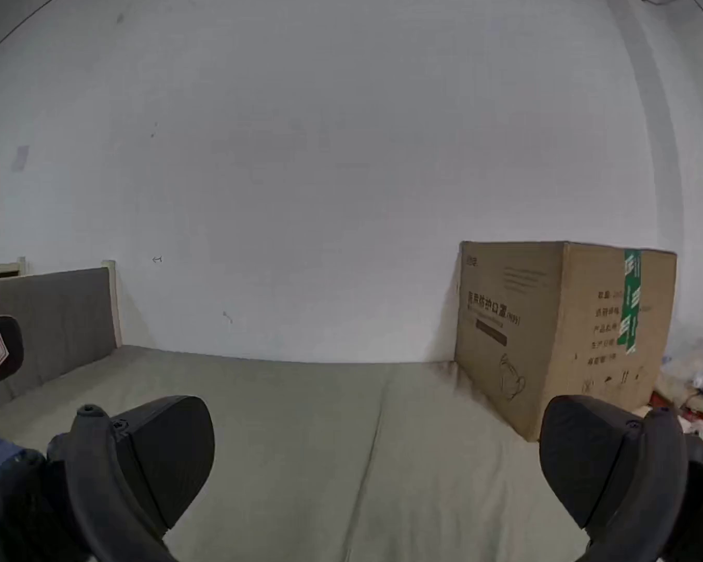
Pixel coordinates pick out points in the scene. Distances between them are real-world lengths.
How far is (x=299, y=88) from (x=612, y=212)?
1.630m

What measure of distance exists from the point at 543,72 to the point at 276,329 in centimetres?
172.2

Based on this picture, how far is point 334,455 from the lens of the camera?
0.579 metres

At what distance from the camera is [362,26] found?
97.2cm

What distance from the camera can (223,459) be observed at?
0.528 m

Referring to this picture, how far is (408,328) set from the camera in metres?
1.145

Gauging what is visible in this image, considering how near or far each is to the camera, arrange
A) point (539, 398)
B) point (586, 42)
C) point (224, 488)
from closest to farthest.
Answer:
point (224, 488) → point (539, 398) → point (586, 42)

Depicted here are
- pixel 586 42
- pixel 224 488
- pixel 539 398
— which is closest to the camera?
pixel 224 488

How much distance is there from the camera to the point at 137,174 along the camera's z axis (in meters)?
1.032

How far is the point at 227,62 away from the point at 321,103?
50.3 centimetres

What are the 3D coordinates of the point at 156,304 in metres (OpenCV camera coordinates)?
(-0.843, 0.113, 1.104)

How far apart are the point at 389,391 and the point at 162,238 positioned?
1065 mm

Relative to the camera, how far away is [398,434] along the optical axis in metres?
0.660

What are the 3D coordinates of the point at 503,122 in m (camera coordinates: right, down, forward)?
(0.652, -0.683, 1.036)

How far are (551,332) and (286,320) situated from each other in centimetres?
90.4

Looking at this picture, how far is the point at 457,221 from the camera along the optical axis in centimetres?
109.5

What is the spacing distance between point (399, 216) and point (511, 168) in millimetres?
543

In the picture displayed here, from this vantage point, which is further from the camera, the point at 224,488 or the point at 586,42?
the point at 586,42

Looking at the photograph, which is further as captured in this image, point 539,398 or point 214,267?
point 214,267

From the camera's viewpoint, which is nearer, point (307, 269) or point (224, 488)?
point (224, 488)

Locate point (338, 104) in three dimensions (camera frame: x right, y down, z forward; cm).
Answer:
(-6.4, -69.2, 102.6)

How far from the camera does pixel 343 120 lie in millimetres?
1036

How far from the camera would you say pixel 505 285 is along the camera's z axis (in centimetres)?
77.0
